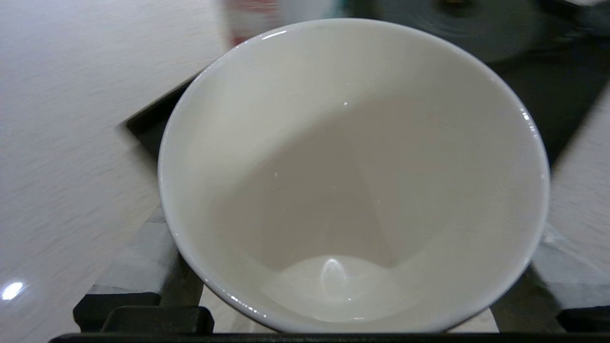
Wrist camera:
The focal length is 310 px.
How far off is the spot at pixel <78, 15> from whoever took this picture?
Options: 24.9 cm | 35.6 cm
35.6 cm
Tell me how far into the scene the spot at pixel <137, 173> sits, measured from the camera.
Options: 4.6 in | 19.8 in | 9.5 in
9.5 in
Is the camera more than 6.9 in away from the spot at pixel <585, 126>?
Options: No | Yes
Yes
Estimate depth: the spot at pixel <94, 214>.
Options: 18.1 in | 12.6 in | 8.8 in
8.8 in
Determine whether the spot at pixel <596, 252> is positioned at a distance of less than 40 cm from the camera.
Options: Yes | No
Yes
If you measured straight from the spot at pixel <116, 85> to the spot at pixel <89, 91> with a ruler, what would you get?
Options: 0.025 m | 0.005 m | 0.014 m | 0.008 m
0.025 m
